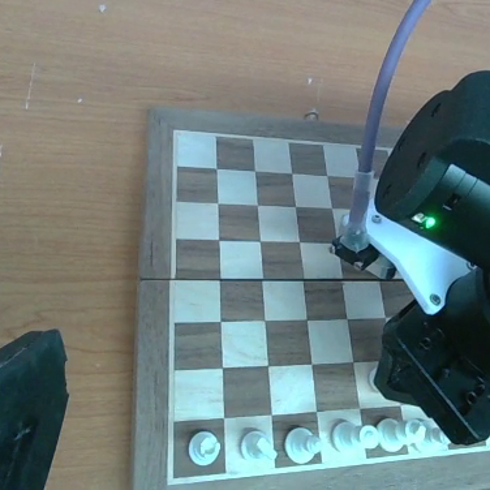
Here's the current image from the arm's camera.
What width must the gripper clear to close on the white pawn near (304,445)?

About 0.020 meters, judging by the image.

